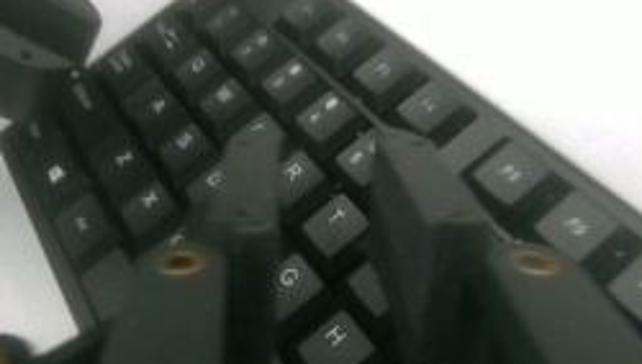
Tell me the distance from the camera to the surface at (x=478, y=339).
Estimated at 7.4 cm.
closer to camera: the surface at (x=520, y=321) or the surface at (x=597, y=98)?
Looks like the surface at (x=520, y=321).
how far away is the surface at (x=358, y=203) from the camera in this shot
I'd say 15.1 cm.
the surface at (x=317, y=193) further from lens than the surface at (x=607, y=65)
(yes/no)
No
Let me know the depth of the surface at (x=294, y=147).
I'd estimate 16.0 cm.
